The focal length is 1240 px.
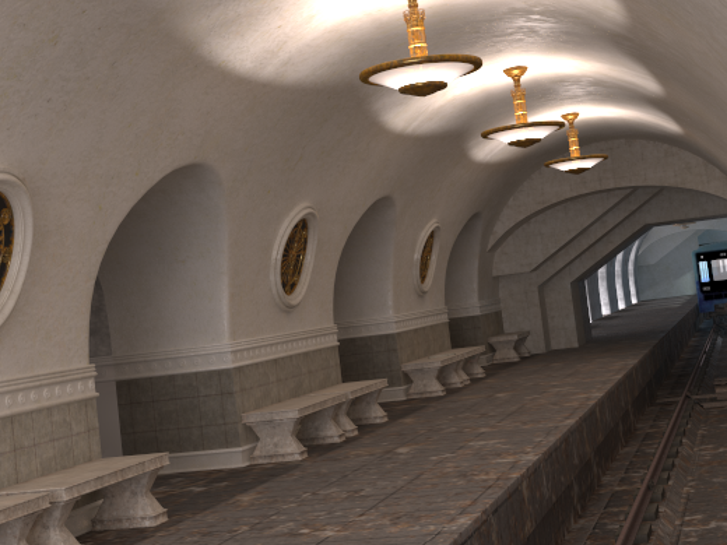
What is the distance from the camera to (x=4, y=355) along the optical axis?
8762 mm

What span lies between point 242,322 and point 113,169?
11.4 ft

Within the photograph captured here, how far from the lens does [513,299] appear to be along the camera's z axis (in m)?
25.9

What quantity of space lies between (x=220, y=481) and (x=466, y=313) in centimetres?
1295

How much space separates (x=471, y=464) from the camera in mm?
10526

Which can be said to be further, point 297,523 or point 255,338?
point 255,338

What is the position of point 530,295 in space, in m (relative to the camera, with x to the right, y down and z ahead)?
(3.49, 0.48, 25.82)

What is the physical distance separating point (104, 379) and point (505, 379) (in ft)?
27.6

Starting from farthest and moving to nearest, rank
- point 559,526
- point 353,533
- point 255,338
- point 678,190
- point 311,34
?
point 678,190 > point 255,338 > point 559,526 > point 311,34 > point 353,533

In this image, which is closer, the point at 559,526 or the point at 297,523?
the point at 297,523

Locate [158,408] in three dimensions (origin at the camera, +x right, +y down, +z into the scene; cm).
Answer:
(-206, 136, 1268)

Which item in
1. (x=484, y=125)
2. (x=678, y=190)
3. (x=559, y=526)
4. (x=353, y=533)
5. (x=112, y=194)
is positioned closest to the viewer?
(x=353, y=533)

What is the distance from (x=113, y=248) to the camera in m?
12.5

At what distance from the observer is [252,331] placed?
514 inches

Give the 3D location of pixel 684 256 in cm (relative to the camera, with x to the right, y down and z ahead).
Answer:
(1568, -78, 6011)

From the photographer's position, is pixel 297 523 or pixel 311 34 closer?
pixel 297 523

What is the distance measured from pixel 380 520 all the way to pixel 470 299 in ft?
51.6

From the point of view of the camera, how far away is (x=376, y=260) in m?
18.1

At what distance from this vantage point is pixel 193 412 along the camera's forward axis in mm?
12568

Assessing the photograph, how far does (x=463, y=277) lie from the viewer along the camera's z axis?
23969 mm

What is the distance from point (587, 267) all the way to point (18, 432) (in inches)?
744

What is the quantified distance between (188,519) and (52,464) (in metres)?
1.09

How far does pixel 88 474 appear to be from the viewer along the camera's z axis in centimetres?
876
